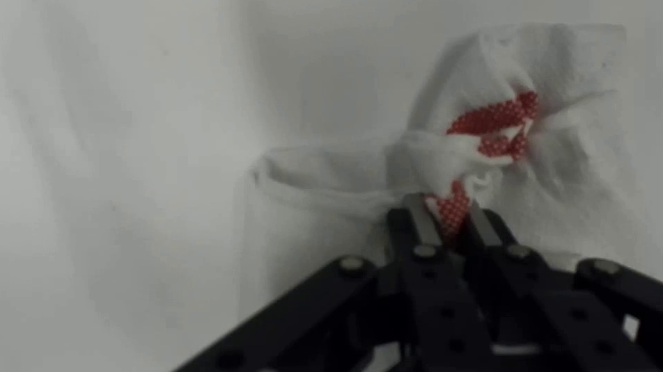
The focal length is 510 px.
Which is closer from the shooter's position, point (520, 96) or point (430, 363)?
point (430, 363)

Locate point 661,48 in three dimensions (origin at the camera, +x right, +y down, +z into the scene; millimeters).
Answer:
(105, -44, 158)

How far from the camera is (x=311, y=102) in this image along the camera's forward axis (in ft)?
0.578

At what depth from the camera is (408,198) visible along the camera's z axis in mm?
168

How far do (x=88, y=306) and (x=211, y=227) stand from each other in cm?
6.6

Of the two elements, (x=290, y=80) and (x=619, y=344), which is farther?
(x=290, y=80)

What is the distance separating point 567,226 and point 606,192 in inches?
0.67

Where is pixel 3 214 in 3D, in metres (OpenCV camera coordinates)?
(-0.128, 0.011, 0.205)

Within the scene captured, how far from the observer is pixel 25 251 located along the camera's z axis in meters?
0.209

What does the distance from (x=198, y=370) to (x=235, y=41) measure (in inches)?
4.61

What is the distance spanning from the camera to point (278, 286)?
0.197 meters

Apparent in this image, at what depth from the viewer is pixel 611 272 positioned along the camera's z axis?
4.76 inches

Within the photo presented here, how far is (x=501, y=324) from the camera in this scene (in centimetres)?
13.1

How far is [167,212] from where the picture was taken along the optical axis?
0.643ft

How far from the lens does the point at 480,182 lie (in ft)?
0.555

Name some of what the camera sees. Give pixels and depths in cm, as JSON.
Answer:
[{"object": "towel", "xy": [308, 238], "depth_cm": 18.9}]

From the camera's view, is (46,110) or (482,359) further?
(46,110)

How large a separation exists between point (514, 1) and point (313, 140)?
8.0 cm
